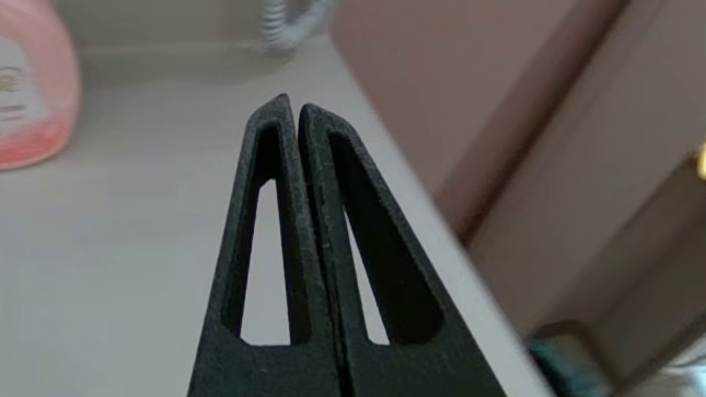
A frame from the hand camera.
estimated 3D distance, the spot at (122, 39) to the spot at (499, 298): 0.70 metres
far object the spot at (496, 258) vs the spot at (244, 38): the spot at (496, 258)
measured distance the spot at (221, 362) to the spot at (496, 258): 1.02 metres
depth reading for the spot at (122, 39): 0.58 metres
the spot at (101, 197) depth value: 0.48 metres
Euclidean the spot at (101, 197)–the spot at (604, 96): 0.61 metres
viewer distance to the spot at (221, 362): 0.08 metres
